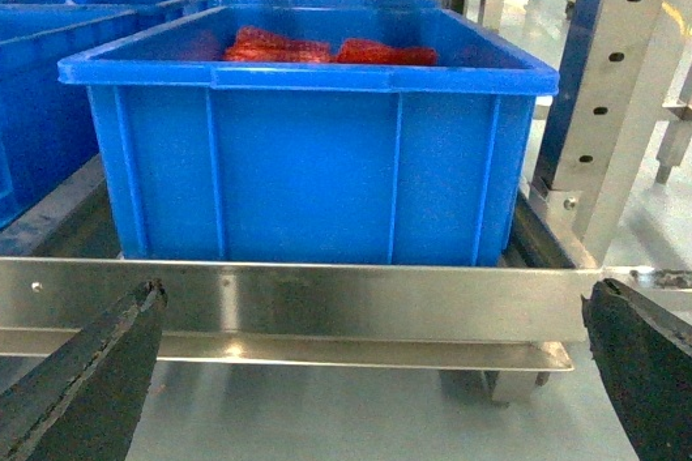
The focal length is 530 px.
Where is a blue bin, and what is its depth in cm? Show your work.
Pixel: (244, 162)
Opposite edges: (97, 131), (526, 138)
Span in the image = sqrt((526 - 97)^2 + (138 - 131)^2) = 429 px
Actual span: about 31.5 cm
Depth = focal length * actual span / span in the image = 530 * 31.5 / 429 = 38.9 cm
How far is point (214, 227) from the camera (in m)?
0.417
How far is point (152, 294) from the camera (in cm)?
9.3
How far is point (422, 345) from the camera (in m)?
0.443
